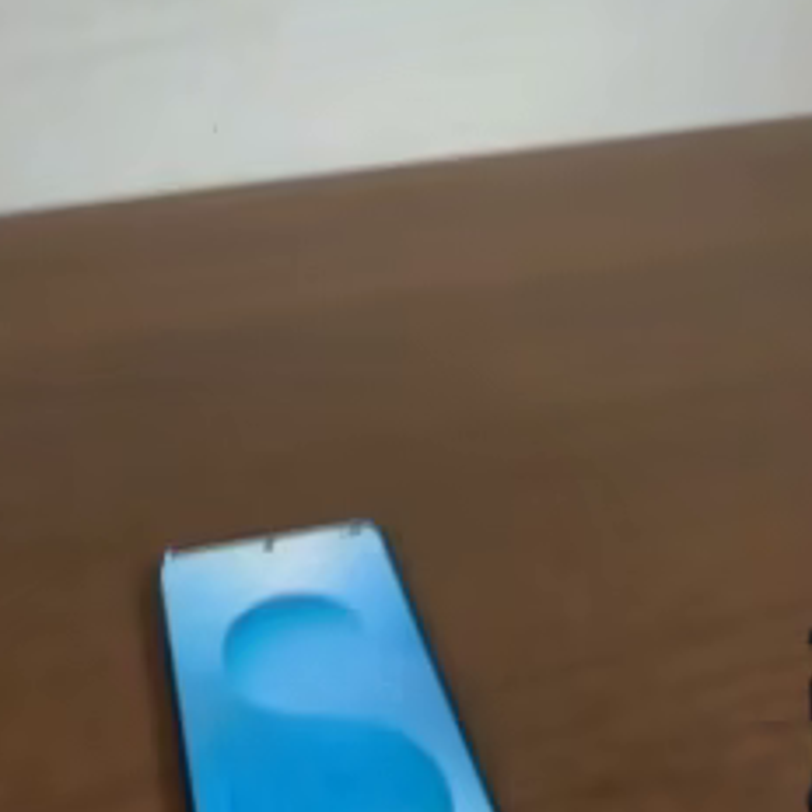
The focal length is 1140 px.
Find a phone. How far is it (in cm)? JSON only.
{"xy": [341, 806], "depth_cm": 28.5}
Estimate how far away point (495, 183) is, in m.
0.643
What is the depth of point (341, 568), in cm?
35.9
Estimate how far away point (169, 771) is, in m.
0.300
